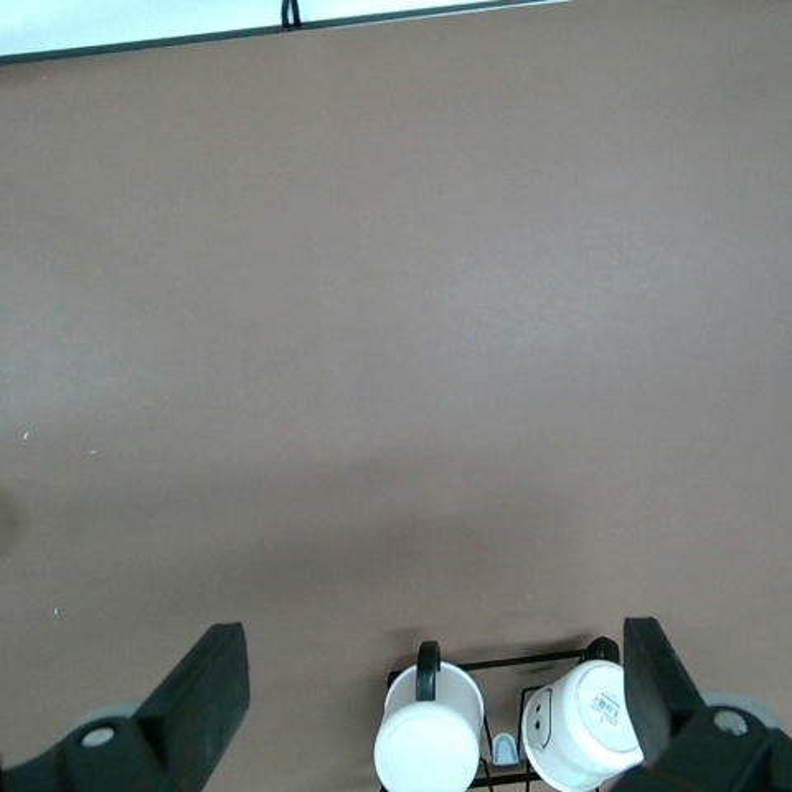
Looking at this wrist-camera photo, should the end effector go up or down to be pointed right at the cup located at (426, 751)?
down
What's the depth to the cup located at (426, 751)?
about 20.0 in
Sideways, where's the cup located at (426, 751) compared to the fingertips?
left by 1.1 in
